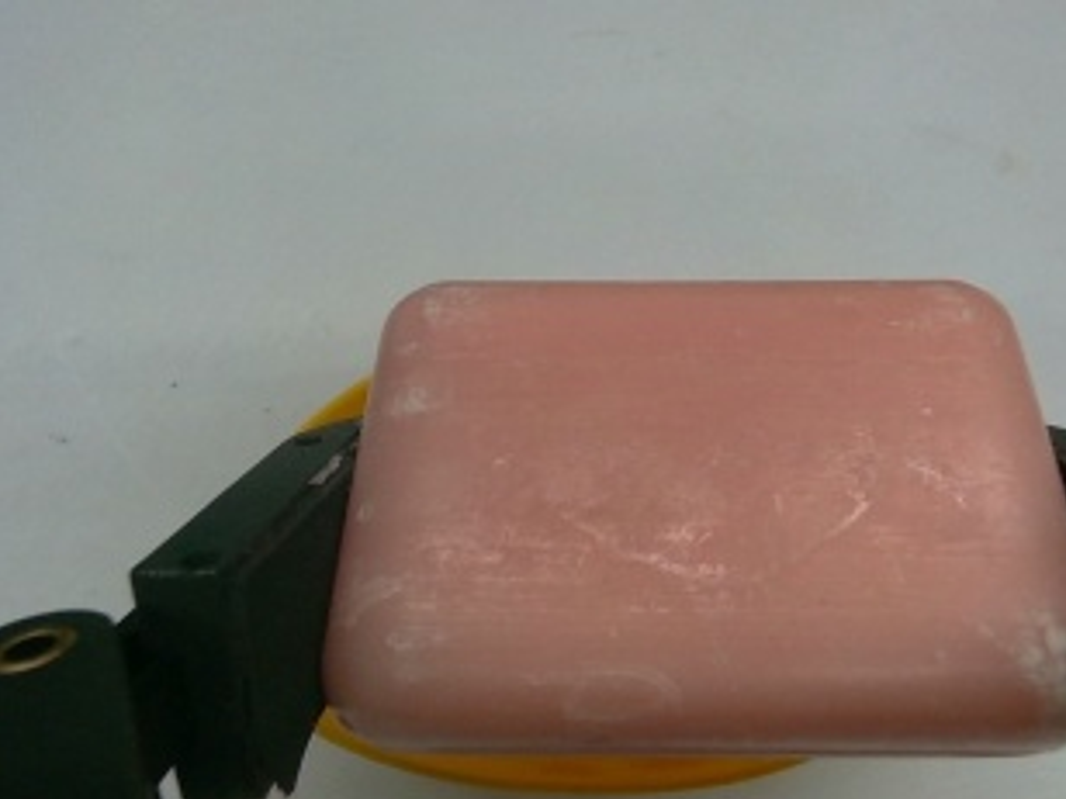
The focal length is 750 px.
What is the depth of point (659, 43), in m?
0.239
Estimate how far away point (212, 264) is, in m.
0.195
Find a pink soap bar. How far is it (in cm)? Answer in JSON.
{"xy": [714, 544], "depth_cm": 7.1}
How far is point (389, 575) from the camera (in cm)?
7.1
